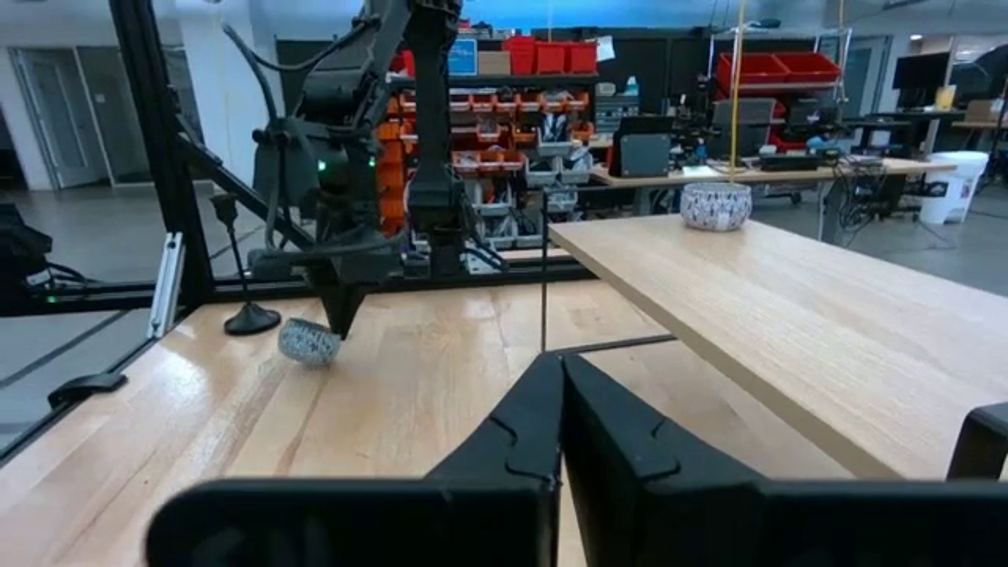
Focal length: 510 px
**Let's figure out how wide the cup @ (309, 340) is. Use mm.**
Around 45 mm across.

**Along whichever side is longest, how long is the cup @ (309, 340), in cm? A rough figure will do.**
My estimate is 7 cm.

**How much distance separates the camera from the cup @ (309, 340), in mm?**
The camera is 551 mm from the cup @ (309, 340).

